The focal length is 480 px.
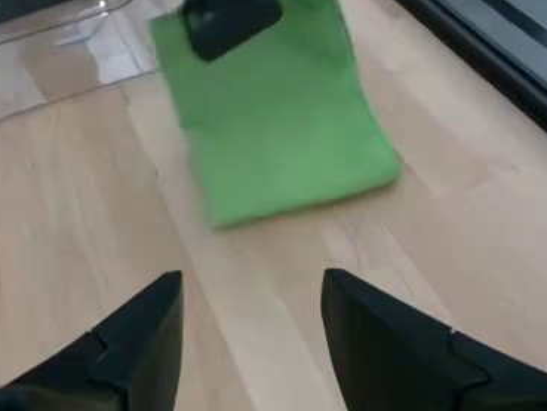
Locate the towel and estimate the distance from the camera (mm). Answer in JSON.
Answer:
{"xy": [280, 116], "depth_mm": 389}

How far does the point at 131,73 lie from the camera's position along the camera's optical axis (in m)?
0.46

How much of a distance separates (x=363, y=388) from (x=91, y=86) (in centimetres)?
44.1

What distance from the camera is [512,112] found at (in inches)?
16.94

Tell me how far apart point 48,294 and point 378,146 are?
0.905ft

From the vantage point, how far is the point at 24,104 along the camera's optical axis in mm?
440

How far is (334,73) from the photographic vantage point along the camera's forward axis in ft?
1.29

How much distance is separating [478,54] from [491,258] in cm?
20.1

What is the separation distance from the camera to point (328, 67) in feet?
1.28

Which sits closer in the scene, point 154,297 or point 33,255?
point 154,297

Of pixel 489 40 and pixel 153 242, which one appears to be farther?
pixel 489 40

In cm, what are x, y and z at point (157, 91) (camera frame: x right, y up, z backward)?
(-11.2, 11.0, -45.1)

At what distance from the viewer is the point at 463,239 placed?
1.184 feet

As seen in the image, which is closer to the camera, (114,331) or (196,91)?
(114,331)

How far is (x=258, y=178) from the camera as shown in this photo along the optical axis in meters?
0.38

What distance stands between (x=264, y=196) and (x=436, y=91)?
7.54 inches

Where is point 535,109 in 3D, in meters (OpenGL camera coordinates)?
(0.209, 0.078, -0.419)

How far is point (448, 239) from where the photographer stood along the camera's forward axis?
36.1 centimetres
